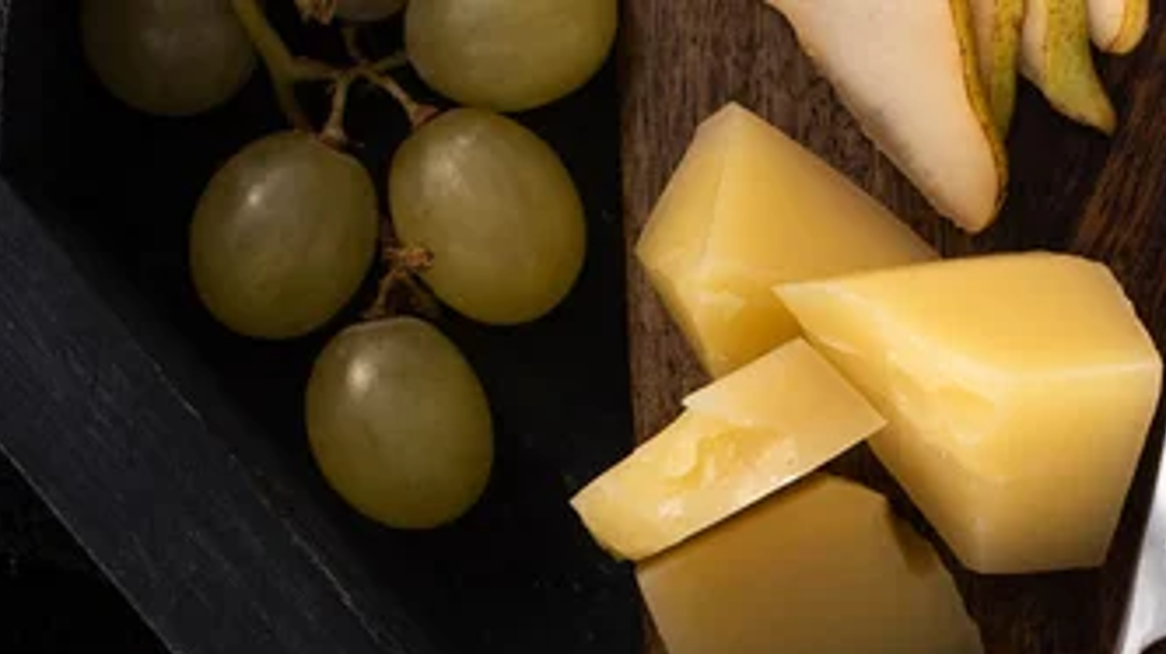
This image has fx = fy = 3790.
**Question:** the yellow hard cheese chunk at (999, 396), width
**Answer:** About 3.4 cm

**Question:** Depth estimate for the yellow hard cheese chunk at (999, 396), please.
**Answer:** About 42.8 cm

